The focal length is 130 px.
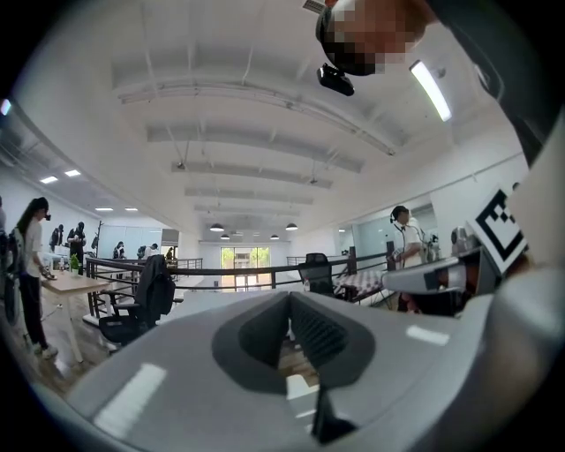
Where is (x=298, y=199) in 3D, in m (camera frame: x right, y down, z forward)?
(0.565, -1.120, 5.586)

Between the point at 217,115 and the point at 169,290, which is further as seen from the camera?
the point at 217,115

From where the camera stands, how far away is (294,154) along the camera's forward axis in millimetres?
2913

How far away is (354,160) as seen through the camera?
3357mm

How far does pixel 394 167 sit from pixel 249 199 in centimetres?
493.3

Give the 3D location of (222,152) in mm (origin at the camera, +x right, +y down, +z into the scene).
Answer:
(-1560, -1847, 2897)

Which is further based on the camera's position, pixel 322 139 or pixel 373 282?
pixel 322 139

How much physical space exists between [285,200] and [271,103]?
152.07 inches

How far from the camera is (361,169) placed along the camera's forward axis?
3.610 metres

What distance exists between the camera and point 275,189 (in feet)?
15.906

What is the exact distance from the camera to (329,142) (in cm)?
275.2

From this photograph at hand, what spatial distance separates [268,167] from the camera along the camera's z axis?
3746mm

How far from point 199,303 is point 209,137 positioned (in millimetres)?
2948

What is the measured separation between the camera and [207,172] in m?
3.360

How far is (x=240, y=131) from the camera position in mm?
2327

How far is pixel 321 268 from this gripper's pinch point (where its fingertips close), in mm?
1776

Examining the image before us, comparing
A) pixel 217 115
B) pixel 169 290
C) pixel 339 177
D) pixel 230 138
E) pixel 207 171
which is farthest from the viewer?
pixel 339 177

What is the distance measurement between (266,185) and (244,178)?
0.836 m

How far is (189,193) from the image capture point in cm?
411.5

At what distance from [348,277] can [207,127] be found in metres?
3.714

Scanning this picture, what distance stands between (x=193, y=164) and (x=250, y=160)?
164.7 centimetres

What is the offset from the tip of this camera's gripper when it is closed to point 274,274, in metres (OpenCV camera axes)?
(-0.159, 0.581, 1.589)

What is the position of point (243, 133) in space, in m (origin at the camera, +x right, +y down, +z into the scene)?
(-0.891, -1.952, 2.411)

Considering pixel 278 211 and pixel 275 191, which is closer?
pixel 275 191

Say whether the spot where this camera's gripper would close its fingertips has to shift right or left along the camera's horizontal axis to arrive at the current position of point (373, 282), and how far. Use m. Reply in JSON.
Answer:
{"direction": "right", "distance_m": 1.074}

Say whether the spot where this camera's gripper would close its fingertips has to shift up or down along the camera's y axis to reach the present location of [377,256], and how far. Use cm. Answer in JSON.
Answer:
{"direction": "down", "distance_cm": 60.1}

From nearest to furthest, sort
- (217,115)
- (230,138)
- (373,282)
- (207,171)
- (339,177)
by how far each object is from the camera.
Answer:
(373,282) → (217,115) → (230,138) → (207,171) → (339,177)
